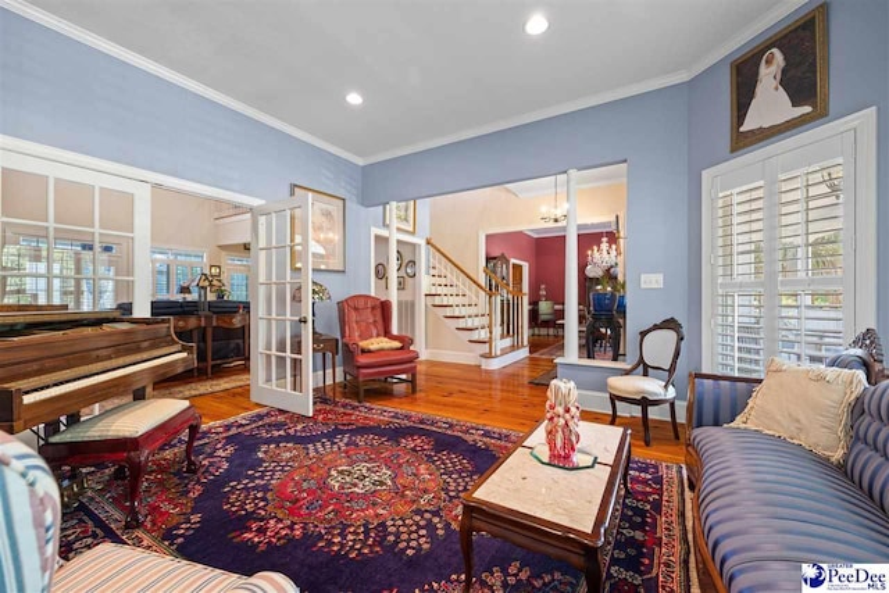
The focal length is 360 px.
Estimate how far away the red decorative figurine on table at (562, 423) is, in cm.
147.7
